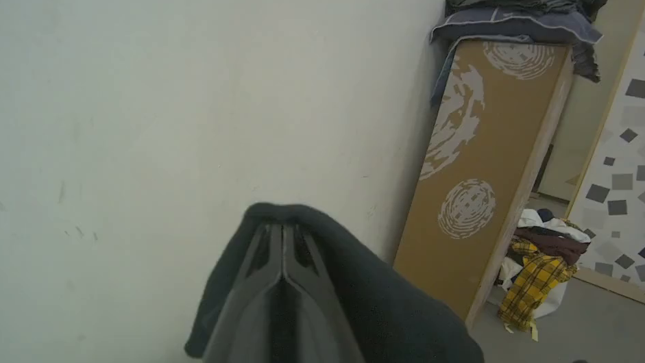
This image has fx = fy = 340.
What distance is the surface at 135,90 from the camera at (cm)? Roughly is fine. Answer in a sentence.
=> The range from the camera to the surface at 135,90 is 38 centimetres.
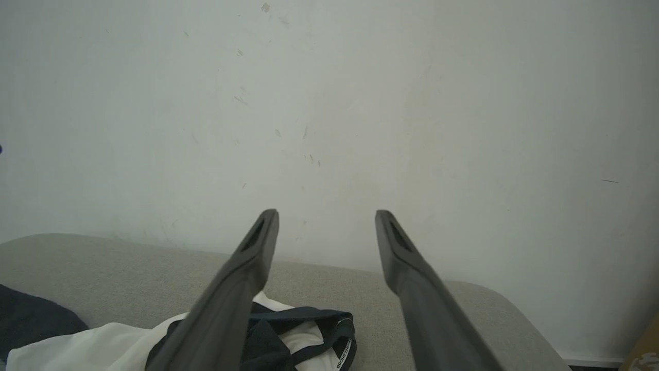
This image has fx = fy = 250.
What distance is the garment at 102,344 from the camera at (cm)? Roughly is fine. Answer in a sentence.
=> The range from the camera to the garment at 102,344 is 29 centimetres.
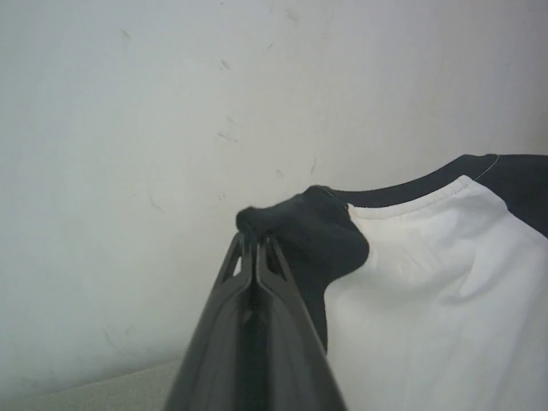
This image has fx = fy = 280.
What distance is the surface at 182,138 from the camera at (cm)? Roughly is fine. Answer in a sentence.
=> The range from the camera to the surface at 182,138 is 38 centimetres.
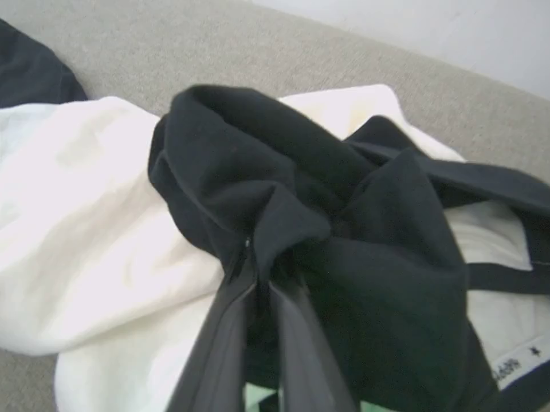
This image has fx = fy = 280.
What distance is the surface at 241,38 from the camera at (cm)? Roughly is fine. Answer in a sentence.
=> The range from the camera to the surface at 241,38 is 27 centimetres.
